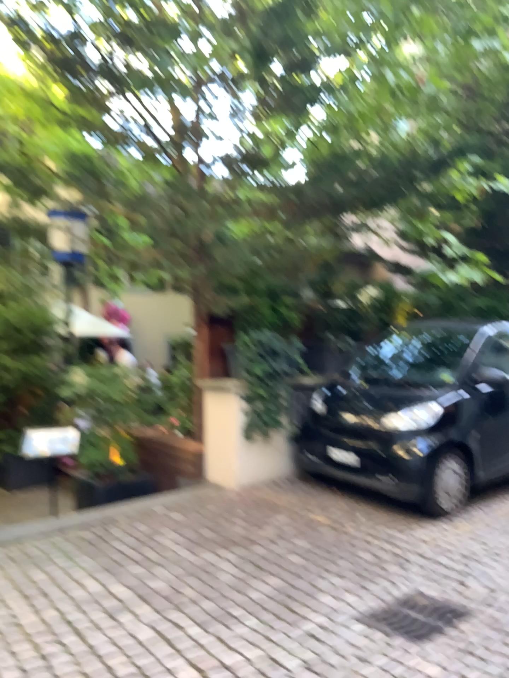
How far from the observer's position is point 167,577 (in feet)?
10.9

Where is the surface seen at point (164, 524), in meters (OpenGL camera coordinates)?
(-0.63, -1.36, -4.02)

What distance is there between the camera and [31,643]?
2.53 m

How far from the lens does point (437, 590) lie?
321 cm

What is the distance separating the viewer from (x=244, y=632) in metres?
2.71

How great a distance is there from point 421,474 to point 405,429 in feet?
1.15

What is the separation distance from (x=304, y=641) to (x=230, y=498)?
187 centimetres

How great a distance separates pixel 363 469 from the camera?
4.49 metres

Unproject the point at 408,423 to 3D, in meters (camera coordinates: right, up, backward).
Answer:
(1.18, -0.71, -4.37)

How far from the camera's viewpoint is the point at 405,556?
3.63 m

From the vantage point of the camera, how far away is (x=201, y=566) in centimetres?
347

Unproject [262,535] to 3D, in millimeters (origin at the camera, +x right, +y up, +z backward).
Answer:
(62, -1400, -3930)

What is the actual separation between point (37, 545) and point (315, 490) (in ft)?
7.16

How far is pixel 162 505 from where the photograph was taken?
4.25 meters

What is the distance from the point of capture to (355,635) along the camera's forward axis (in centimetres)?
269
